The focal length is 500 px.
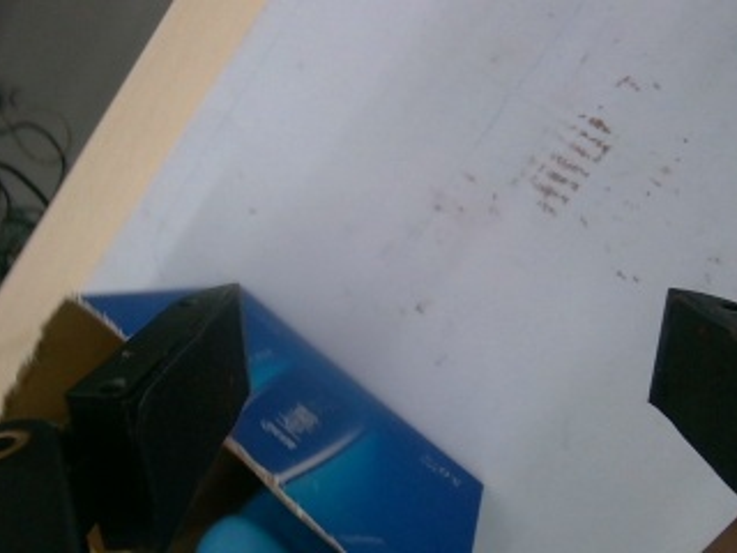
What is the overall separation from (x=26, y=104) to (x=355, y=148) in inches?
66.15

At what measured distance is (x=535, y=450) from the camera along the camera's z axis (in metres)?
0.37

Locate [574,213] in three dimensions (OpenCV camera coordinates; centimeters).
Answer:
(15.1, -4.6, 35.8)

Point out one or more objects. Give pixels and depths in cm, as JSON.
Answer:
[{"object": "box", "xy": [371, 450], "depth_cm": 32.6}]

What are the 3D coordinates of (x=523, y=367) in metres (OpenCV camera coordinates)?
(0.118, 0.069, 0.372)

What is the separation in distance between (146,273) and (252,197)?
0.12m

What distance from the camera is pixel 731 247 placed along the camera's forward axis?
33.3 cm

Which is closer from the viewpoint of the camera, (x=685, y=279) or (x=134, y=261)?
(x=685, y=279)

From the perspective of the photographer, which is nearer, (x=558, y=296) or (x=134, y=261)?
(x=558, y=296)

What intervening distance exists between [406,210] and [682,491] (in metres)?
0.29

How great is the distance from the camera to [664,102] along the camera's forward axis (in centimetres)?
34.0

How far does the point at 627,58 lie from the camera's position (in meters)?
0.34

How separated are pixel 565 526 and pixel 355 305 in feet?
0.77

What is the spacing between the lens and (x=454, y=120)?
37.6 cm

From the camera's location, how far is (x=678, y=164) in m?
0.34

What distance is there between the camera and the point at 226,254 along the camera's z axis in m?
0.42

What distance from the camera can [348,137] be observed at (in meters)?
0.40
